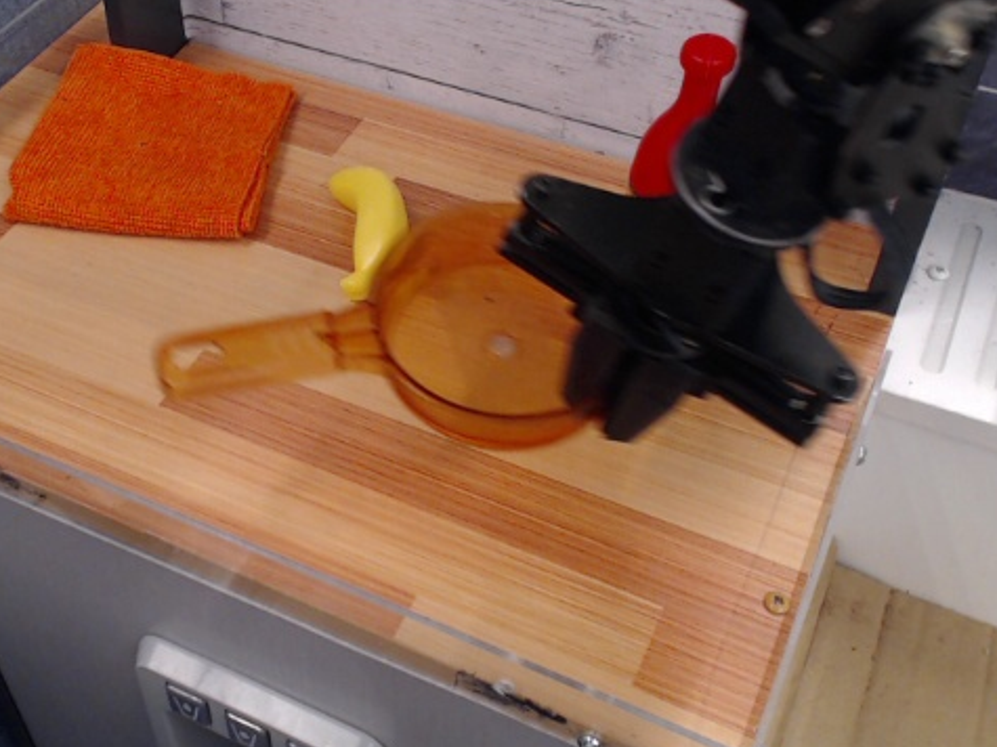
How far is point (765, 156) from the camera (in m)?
0.283
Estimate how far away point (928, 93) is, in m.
0.254
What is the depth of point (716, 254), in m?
0.315
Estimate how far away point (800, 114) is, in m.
0.270
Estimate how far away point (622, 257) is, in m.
0.343
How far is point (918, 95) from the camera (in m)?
0.253
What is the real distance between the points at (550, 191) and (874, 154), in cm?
10.1
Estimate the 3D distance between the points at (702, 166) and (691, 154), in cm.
0.4
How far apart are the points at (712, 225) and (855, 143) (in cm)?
4.4
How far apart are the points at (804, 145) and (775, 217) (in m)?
0.027
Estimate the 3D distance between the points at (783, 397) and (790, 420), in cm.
0.6
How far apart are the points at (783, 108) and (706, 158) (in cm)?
3.2
